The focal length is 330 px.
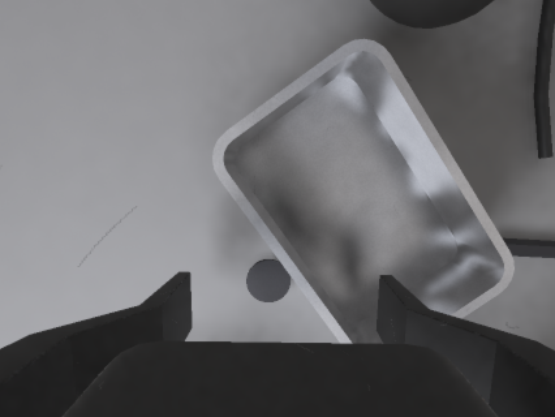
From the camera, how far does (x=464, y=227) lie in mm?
126

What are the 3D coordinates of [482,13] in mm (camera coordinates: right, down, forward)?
(83, -79, 135)

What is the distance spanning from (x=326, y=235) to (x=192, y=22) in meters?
0.10

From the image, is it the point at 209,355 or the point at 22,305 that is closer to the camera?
the point at 209,355

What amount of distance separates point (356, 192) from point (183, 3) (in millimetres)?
102

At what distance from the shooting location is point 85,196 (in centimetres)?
14.3

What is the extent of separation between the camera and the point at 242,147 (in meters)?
0.14

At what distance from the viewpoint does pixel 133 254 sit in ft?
0.48

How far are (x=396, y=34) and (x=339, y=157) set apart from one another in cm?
5.4

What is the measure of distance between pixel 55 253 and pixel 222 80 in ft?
0.34

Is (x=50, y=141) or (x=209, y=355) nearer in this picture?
(x=209, y=355)

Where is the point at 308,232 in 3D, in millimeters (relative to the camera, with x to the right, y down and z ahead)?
(14, 10, 143)

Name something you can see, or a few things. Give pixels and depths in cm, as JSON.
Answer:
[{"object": "tray", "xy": [361, 194], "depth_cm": 14.1}, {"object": "coin", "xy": [267, 280], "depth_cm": 14.6}]

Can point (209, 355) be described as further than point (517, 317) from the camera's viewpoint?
No

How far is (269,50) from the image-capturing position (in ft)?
0.45

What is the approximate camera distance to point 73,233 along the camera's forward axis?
0.14m

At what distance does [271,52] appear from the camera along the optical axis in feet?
0.45

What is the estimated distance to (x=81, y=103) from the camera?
0.455ft
